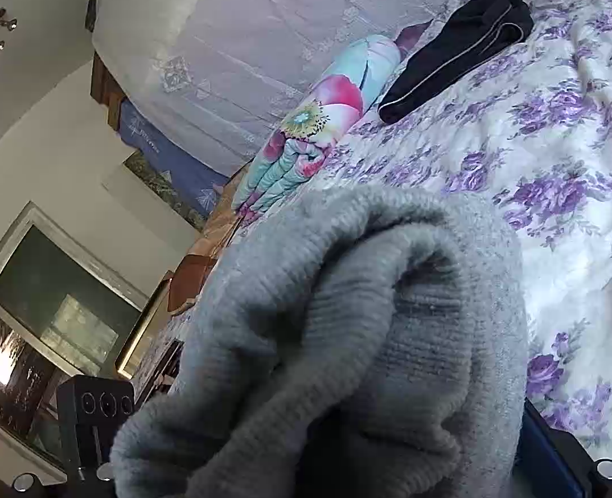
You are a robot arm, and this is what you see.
Tell me how far into the scene the spot at pixel (105, 96) sits, measured from the camera. about 1.71 meters
Guess how far the spot at pixel (84, 303) is from the lens. about 1.73 meters
Distance from the spot at pixel (235, 177) to the spot at pixel (84, 303)? about 1.27 meters
Using depth, how far is the spot at pixel (262, 115) from the spot at pixel (110, 257)? about 1.19 meters
the spot at pixel (172, 179) vs the spot at pixel (225, 130), which is further away the spot at pixel (172, 179)
I'm trying to tell which is farther from the camera, the spot at pixel (262, 115) or the spot at pixel (110, 257). the spot at pixel (110, 257)
I need to know: is the spot at pixel (235, 177) over 3 meters from the camera? nope
